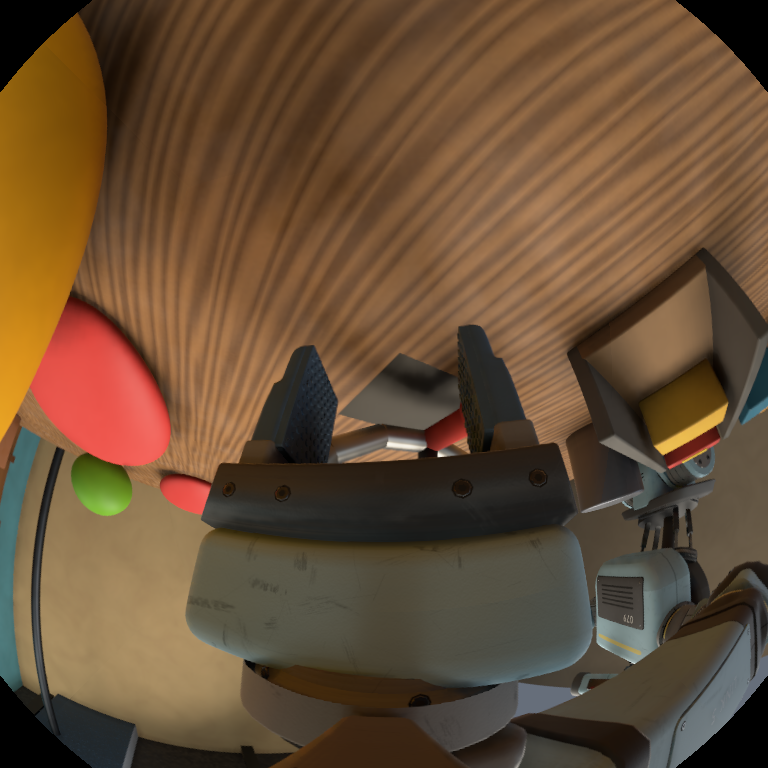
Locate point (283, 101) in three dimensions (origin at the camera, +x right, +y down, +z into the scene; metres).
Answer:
(-0.036, -0.100, 0.064)

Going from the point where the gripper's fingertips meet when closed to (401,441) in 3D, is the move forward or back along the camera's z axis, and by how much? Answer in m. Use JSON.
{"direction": "forward", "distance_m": 0.070}

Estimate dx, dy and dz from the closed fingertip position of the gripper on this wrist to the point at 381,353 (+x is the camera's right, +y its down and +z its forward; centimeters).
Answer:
(-0.5, -1.2, 5.2)

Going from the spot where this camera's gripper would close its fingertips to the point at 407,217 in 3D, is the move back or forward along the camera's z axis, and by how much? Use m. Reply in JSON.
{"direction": "back", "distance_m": 0.023}

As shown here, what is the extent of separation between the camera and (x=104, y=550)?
1139 millimetres

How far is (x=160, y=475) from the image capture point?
1.819ft

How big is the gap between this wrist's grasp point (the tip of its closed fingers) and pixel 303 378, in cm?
4.1

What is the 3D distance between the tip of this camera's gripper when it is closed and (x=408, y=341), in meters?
0.047

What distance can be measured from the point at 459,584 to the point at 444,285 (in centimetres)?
12.9

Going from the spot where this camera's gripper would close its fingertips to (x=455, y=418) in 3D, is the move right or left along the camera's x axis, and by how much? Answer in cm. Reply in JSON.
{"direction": "right", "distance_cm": 4.5}

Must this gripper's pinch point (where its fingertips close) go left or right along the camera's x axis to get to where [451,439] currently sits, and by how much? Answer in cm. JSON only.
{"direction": "right", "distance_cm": 4.4}

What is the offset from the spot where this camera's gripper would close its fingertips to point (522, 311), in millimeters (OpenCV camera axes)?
(76, -34, 18)

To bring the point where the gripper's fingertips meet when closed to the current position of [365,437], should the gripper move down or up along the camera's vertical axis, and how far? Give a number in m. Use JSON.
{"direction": "down", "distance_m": 0.042}

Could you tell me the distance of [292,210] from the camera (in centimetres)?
10.3

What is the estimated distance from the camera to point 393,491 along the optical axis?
0.062m

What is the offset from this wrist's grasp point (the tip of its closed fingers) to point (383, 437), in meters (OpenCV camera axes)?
(-0.004, 0.043, 0.062)

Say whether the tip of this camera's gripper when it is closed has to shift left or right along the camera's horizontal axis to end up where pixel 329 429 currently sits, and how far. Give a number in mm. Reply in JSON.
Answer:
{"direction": "left", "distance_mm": 28}

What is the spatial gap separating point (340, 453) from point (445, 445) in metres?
0.079

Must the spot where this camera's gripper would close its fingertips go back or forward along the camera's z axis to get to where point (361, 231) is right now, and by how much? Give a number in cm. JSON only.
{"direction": "back", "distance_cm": 1.7}
